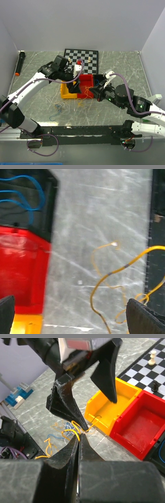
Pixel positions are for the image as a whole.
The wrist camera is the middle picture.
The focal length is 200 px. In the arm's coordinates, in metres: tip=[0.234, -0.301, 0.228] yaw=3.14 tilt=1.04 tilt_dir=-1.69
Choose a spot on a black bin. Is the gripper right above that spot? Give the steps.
Black bin: pixel (49, 213)
Spot straight below the gripper: (53, 306)
Error right in the picture ≈ -0.012 m
Error up in the picture ≈ 0.157 m
Picture right, in the arm's axes = (cos(yaw), sin(yaw)) = (cos(3.14), sin(3.14)) = (-1.000, 0.002)
Picture up, in the arm's axes = (-sin(yaw), cos(yaw)) = (-0.002, -1.000)
Move = error right × picture right + error up × picture up = -0.012 × (-1.000, 0.002) + 0.157 × (-0.002, -1.000) = (0.012, -0.157) m
New position = tip + move = (0.234, -0.301) + (0.012, -0.157) = (0.246, -0.458) m
Distance to move = √(0.012² + (-0.157)²) = 0.157 m
Lined up (within 0.02 m)? 0.157 ≥ 0.02, so no
